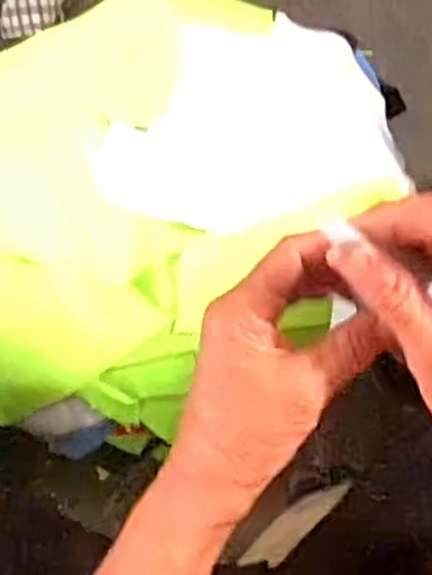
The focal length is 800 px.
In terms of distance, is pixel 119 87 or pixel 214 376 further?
pixel 119 87

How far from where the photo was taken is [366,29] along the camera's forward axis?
1.00 metres

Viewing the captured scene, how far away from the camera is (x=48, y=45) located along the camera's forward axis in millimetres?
596

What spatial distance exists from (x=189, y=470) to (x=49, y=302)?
0.785 feet

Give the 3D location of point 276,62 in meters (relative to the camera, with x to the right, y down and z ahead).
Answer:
(0.048, -0.179, 0.620)

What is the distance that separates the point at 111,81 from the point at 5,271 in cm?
16.0

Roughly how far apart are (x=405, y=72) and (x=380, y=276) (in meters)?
0.76

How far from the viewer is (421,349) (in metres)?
0.31

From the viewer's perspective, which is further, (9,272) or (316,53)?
(316,53)

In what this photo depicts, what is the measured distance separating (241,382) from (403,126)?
2.420 ft

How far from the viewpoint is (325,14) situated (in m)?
1.01

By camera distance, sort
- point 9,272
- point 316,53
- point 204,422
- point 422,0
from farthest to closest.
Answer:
point 422,0, point 316,53, point 9,272, point 204,422

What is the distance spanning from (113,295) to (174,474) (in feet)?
0.73

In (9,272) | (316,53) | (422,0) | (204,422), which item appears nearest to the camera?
(204,422)

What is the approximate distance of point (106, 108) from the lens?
22.87 inches

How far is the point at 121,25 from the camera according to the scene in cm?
58.9

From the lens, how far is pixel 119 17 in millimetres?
589

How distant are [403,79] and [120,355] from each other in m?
0.62

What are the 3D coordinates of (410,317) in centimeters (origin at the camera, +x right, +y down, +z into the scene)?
(7.6, 1.2, 31.1)

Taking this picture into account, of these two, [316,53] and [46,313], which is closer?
[46,313]

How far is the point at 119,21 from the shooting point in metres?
0.59

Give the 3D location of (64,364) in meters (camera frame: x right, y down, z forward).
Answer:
(-0.104, 0.053, 0.562)

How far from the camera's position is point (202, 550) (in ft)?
1.18
